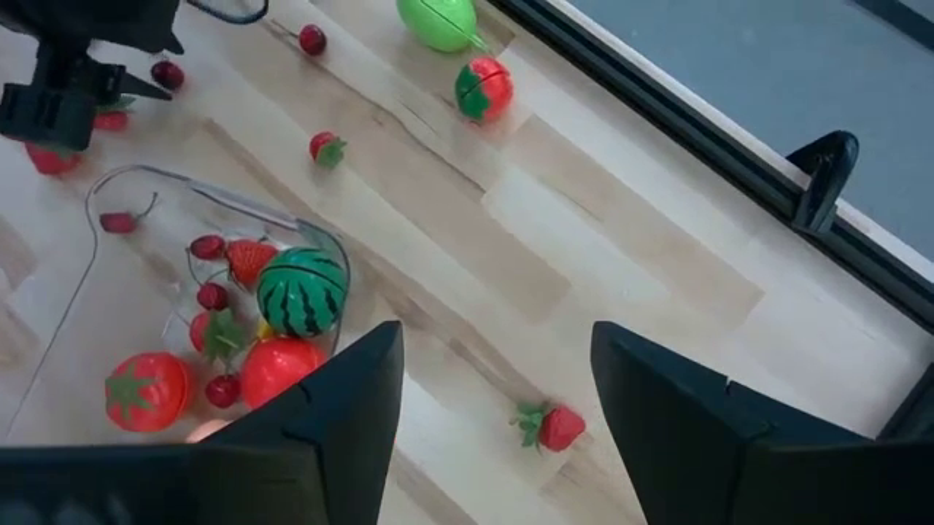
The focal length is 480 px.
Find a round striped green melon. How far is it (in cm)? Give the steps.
Location: (304, 290)
Endpoints: (256, 293), (346, 293)
Size in the image = 346 - 256 = 90 px
True size ≈ 5.8 cm
Distance = focal length · true size / size in the image = 480 · 5.8 / 90 = 30.9 cm
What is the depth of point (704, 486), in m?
0.07
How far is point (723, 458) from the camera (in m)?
0.06
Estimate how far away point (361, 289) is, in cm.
36.7
